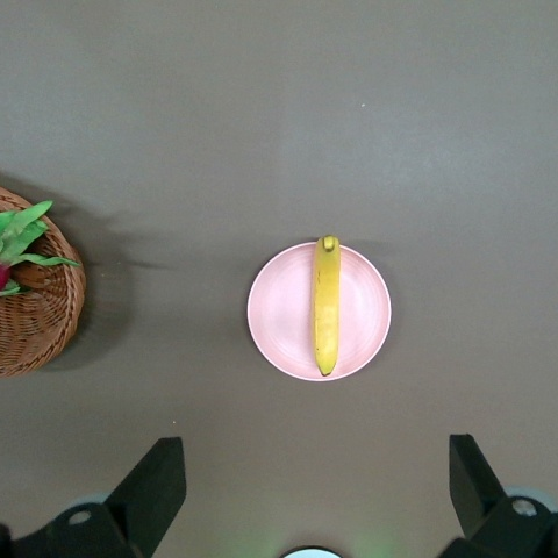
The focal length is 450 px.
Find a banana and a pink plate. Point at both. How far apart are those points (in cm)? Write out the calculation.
Banana: at (327, 260), depth ≈ 57.1 cm
Pink plate: at (280, 326), depth ≈ 63.4 cm
Offset across the image ≈ 11.2 cm
Depth offset = 63.4 - 57.1 = 6.3 cm
Distance = sqrt(offset across the image^2 + depth offset^2) = sqrt(11.2^2 + 6.3^2) = 12.9 cm
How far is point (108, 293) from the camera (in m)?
0.62
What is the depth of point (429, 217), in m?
0.62
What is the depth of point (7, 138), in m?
0.58
